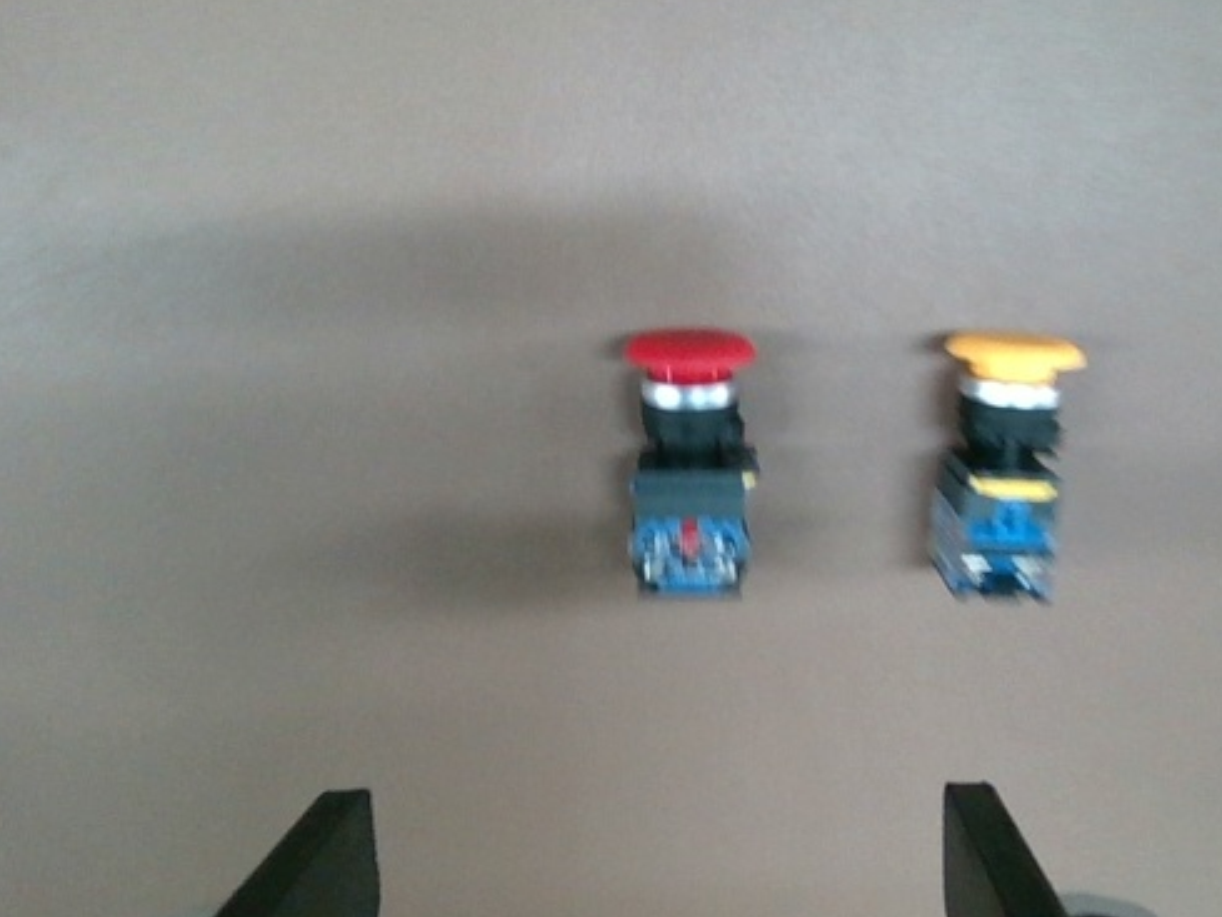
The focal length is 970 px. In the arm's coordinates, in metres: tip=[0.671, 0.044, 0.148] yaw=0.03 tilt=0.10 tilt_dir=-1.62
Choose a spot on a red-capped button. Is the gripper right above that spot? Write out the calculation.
Red-capped button: at (688, 460)
Spot straight below the gripper: (686, 555)
Gap right in the image: about 0.001 m
Gap up in the image: about 0.028 m
Image right, in the arm's axes = (cos(yaw), sin(yaw)) = (cos(0.03), sin(0.03)) = (1.000, 0.030)
Image up, in the arm's axes = (-sin(yaw), cos(yaw)) = (-0.030, 1.000)
Move = gap right * image right + gap up * image up = 0.001 * (1.000, 0.030) + 0.028 * (-0.030, 1.000) = (0.000, 0.028) m
Goal = tip + move = (0.671, 0.044) + (0.000, 0.028) = (0.671, 0.072) m
Distance to move = sqrt(0.000^2 + 0.028^2) = 0.028 m
Lined up (within 0.02 m)? 0.028 >= 0.02, so no
